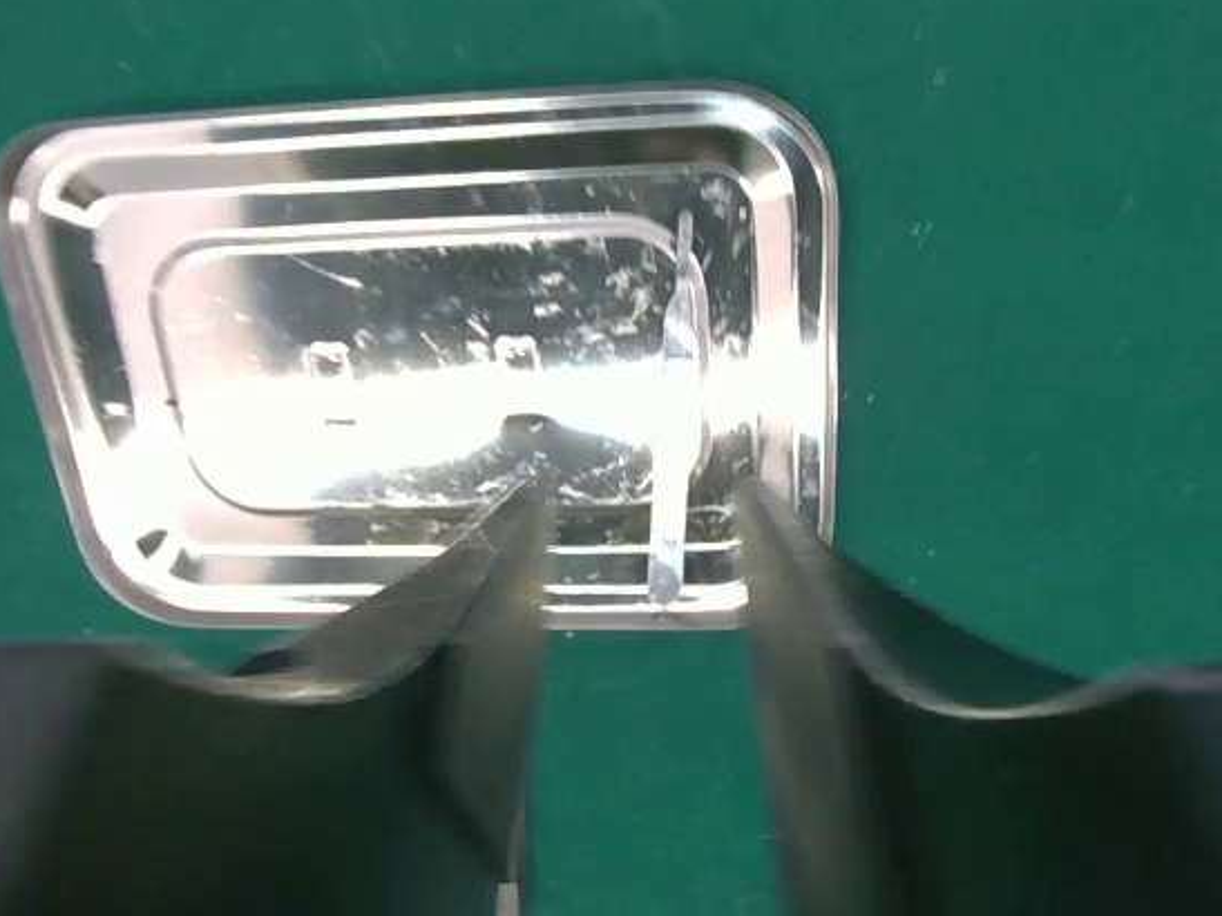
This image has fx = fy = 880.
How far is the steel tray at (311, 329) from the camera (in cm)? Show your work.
Actual span ≈ 25.3 cm
Edge pixels: (34, 383), (833, 350)
Span in the image = √((833 − 34)² + (383 − 350)²) = 800 px
Depth = focal length × actual span / span in the image = 880 × 25.3 / 800 = 27.8 cm
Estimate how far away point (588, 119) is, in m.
0.24
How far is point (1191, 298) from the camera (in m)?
0.25
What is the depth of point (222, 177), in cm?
25.6
